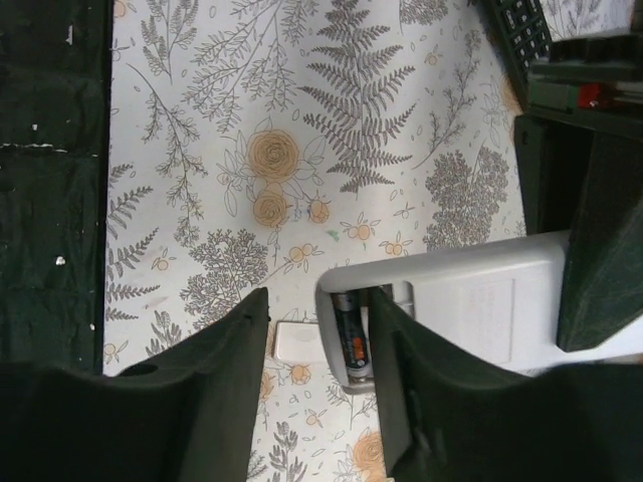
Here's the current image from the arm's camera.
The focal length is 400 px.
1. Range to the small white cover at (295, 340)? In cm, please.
It's about 32.9 cm away.
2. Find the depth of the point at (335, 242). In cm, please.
32.9 cm.
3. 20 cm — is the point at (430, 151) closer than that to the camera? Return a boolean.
false
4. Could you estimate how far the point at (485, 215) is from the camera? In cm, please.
Its depth is about 37.1 cm.
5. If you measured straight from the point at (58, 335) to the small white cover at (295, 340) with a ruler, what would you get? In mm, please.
Somewhere around 174 mm.
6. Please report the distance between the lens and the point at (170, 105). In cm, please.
Its depth is about 27.5 cm.
